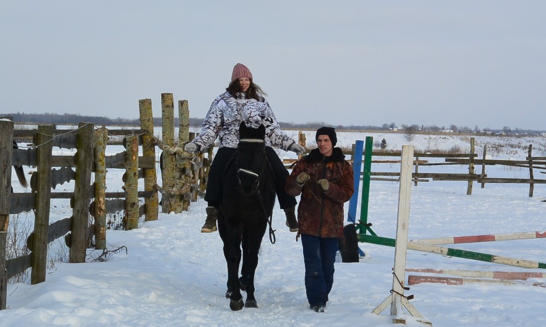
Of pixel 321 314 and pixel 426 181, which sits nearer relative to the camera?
pixel 321 314

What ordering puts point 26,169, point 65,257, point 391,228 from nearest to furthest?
point 65,257
point 391,228
point 26,169

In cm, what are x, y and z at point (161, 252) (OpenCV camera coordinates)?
(-163, 130, 862)

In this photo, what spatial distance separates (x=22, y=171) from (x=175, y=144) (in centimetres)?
321

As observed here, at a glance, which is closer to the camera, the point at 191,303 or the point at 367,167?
the point at 191,303

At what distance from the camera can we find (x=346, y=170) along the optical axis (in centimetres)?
565

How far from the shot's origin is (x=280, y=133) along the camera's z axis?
6179 mm

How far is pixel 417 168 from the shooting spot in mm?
25494

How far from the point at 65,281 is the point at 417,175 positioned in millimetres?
18288

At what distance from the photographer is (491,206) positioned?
16837 millimetres

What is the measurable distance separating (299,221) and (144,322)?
1751 mm

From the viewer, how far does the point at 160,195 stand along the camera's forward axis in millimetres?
15942

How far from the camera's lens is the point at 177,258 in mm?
8328

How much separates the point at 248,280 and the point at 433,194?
51.4ft

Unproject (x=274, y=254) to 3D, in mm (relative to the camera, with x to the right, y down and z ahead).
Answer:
(19, 1406, 9193)

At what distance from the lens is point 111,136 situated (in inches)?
491

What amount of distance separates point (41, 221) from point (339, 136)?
2403 inches

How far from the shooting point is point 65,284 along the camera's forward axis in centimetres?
560

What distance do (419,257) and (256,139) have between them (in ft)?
15.5

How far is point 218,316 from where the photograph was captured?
537 centimetres

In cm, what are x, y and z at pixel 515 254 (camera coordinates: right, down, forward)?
(386, 144, 946)

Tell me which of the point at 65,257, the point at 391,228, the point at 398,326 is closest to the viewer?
the point at 398,326

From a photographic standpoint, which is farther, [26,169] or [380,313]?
[26,169]
